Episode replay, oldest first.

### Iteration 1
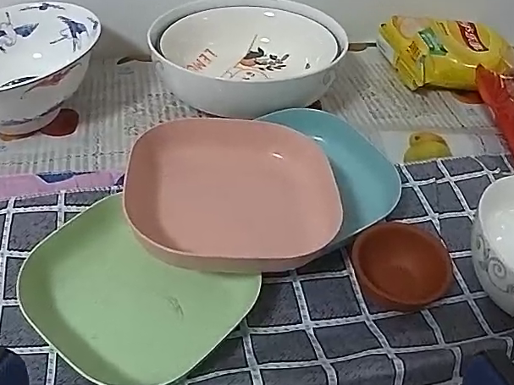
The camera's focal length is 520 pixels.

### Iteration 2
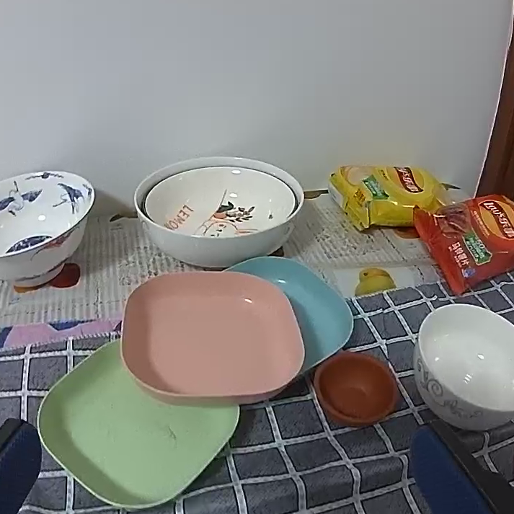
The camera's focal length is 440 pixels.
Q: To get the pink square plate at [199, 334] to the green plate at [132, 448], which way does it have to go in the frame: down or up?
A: Down.
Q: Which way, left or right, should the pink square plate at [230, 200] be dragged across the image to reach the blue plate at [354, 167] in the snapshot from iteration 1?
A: Right.
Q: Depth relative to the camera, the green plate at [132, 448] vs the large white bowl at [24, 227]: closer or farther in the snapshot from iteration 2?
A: Closer.
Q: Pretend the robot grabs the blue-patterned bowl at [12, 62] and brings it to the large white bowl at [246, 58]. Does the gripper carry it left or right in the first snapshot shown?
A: Right.
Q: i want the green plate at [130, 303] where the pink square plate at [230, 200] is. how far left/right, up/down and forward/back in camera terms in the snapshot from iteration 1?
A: Right: 6.8 centimeters, up: 7.0 centimeters, forward: 3.1 centimeters.
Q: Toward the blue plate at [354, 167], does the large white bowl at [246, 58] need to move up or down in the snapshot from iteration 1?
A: Down.
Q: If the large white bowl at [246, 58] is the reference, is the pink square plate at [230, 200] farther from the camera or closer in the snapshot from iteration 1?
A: Closer.
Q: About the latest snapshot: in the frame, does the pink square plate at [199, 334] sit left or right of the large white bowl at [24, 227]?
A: Right.
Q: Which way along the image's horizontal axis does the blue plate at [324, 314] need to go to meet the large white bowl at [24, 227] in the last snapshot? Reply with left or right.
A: Left.
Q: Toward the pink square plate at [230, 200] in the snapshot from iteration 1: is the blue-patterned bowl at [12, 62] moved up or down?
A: Down.
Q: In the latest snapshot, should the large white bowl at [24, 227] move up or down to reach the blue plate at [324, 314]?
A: Down.
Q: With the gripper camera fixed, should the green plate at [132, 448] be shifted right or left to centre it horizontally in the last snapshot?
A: Right.
